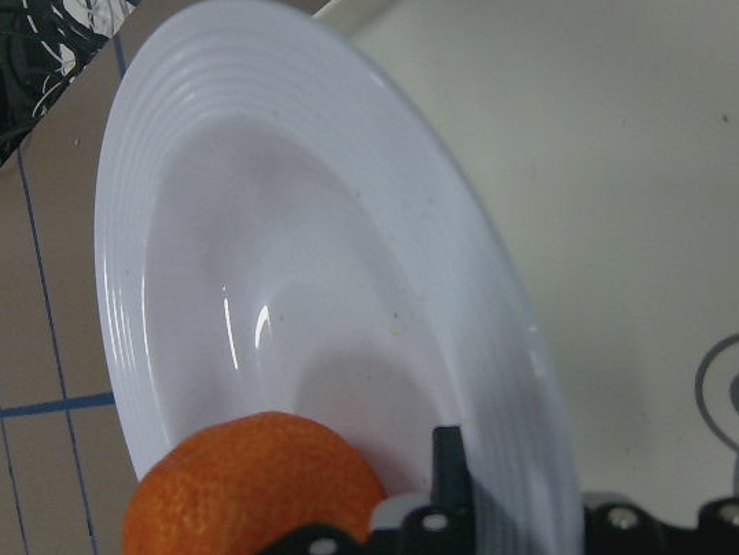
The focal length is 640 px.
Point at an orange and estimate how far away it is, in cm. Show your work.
Pixel: (257, 477)
Edges: (125, 513), (367, 465)
Size in pixels = sqrt((367 - 125)**2 + (513 - 465)**2) = 247 px
Physical size ~ 6.4 cm
Depth = focal length * physical size / size in pixels = 640 * 6.4 / 247 = 16.6 cm
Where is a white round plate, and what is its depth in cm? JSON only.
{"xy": [300, 257], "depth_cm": 19.6}
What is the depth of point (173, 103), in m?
0.181
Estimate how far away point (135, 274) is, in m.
0.223
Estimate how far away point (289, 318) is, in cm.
20.9
